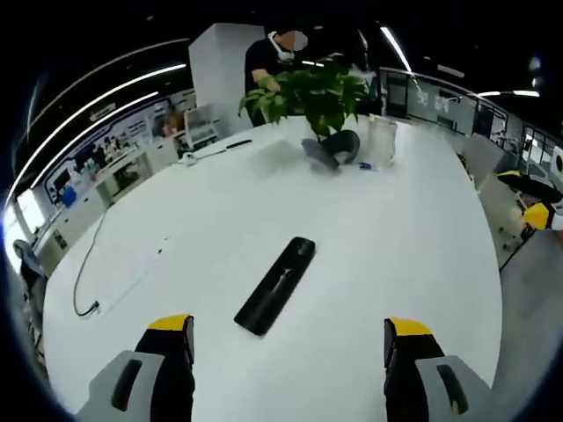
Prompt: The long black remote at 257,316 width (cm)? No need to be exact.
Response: 4

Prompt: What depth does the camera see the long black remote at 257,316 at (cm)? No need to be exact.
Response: 20

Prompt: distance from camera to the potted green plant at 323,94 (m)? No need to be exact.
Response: 0.39

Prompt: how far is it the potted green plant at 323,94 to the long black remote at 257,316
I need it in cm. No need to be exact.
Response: 50

